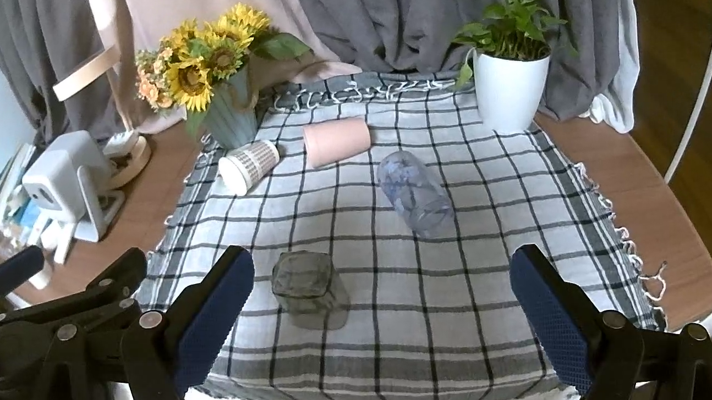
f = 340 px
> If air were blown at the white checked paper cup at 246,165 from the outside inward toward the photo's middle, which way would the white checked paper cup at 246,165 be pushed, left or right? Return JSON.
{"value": "right"}
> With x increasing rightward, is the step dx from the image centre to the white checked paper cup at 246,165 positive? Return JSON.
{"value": "no"}
